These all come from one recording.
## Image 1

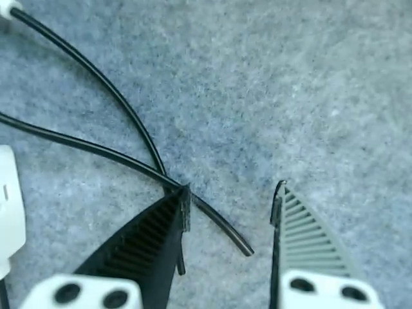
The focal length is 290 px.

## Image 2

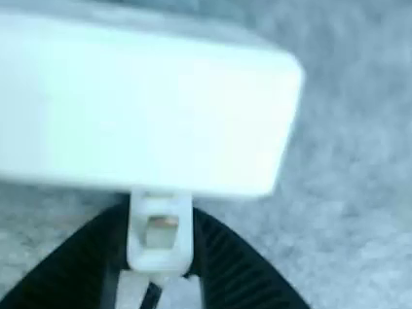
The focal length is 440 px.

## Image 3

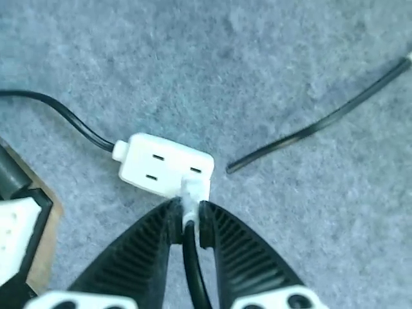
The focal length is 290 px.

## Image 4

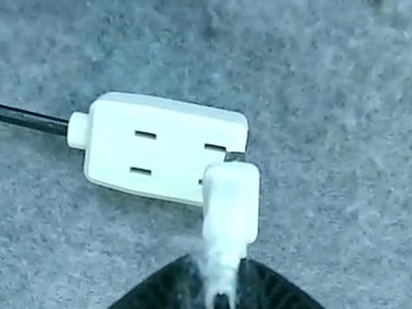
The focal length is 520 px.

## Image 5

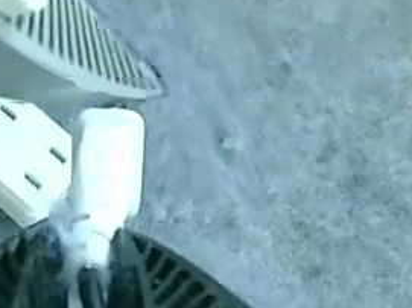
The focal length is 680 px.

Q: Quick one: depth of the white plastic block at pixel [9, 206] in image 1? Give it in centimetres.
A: ~12.3 centimeters.
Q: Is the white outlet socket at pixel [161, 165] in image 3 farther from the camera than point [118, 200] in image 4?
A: No.
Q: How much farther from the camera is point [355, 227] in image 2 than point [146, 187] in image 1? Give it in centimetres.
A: 2.6 centimeters.
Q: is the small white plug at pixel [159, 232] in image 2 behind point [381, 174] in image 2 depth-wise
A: No.
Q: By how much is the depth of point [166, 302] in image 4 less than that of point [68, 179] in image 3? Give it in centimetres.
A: 5.9 centimeters.
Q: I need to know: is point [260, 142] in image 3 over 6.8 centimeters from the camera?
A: Yes.
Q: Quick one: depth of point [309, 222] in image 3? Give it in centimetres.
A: ~17.9 centimeters.
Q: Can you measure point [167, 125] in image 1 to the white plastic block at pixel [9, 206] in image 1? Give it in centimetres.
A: ~7.5 centimeters.
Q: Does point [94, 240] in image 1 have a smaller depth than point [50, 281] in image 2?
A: No.
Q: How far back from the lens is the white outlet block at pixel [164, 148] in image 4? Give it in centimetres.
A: ~16.5 centimeters.
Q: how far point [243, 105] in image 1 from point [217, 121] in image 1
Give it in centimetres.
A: ~1.3 centimeters.
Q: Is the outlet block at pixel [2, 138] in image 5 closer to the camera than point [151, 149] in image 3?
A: No.
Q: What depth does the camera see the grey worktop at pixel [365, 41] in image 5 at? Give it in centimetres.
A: ~28.6 centimeters.
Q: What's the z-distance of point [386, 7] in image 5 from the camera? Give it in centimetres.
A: ~29.4 centimeters.
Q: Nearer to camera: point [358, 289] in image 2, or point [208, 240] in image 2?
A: Point [208, 240] in image 2.
